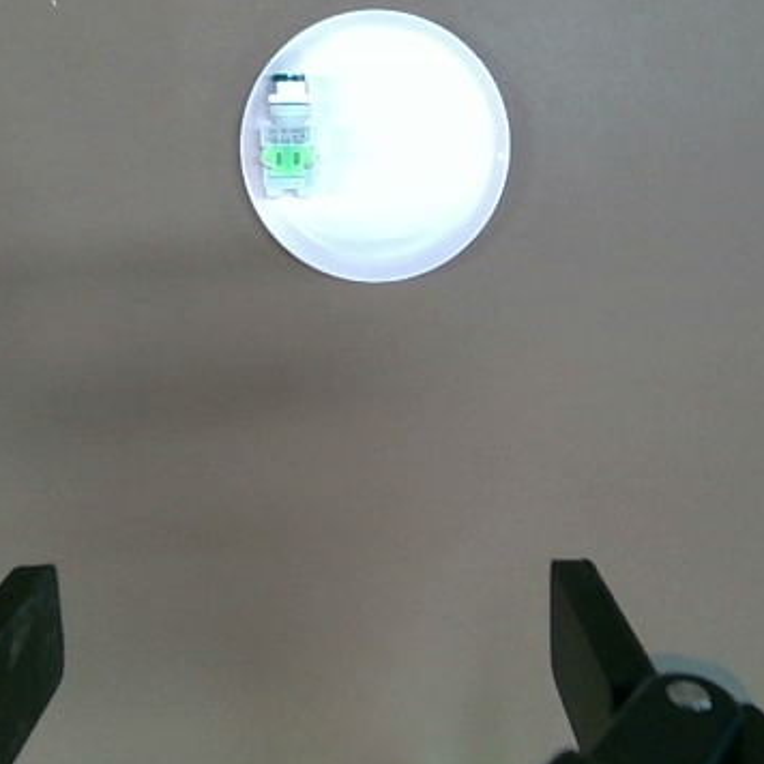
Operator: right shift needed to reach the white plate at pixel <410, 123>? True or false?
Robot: true
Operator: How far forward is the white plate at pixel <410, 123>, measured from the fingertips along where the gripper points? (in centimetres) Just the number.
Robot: 43.0
